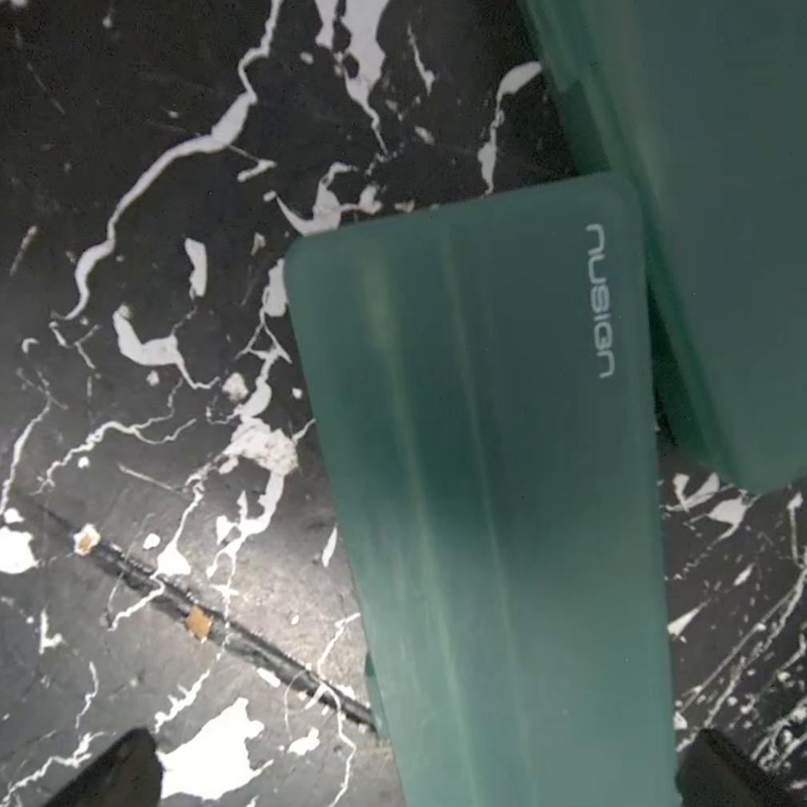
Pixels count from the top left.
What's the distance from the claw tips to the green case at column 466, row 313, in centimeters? 7.5
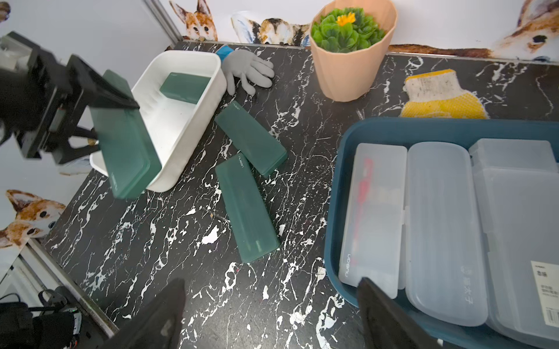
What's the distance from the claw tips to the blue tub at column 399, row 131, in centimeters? 30.2
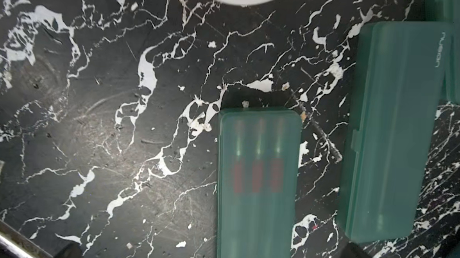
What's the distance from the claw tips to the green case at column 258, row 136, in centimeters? 12.8
